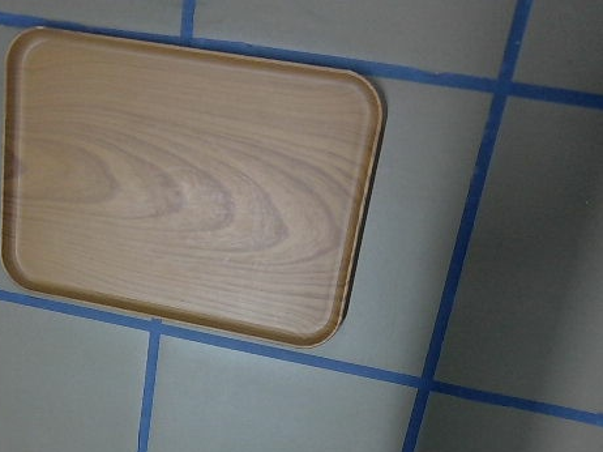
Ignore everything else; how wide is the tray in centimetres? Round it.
22 centimeters
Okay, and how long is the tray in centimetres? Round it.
31 centimeters
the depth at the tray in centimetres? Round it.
50 centimeters
